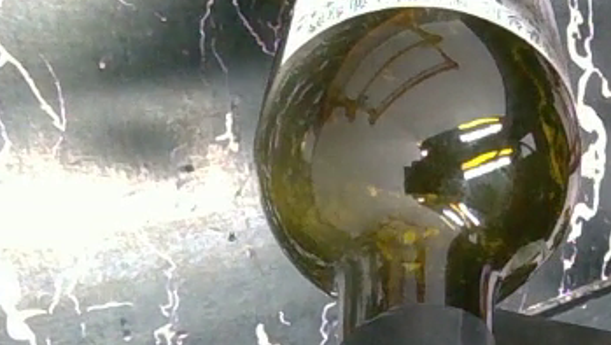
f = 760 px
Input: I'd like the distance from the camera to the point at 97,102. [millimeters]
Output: Close to 293 millimeters.
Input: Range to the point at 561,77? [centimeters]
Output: Roughly 15.8 centimeters.
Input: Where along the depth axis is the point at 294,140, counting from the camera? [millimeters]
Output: I'd estimate 154 millimeters.
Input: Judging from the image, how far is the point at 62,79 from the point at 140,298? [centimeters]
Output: Roughly 8.8 centimeters in a straight line.
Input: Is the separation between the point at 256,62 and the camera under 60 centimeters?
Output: yep
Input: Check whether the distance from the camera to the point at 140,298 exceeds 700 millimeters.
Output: nope
